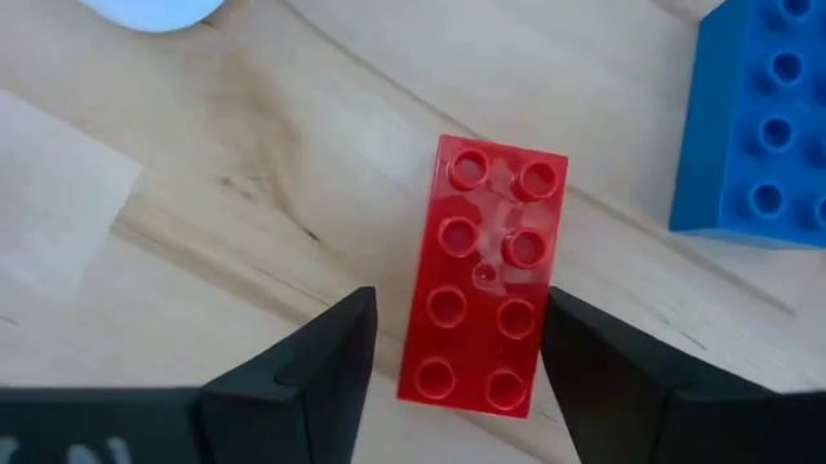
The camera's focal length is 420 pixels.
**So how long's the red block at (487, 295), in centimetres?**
6.2 centimetres

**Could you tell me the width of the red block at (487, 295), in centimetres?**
3.1 centimetres

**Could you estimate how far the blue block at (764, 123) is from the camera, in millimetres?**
99 millimetres

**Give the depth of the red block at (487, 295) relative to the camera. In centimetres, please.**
9.7 centimetres

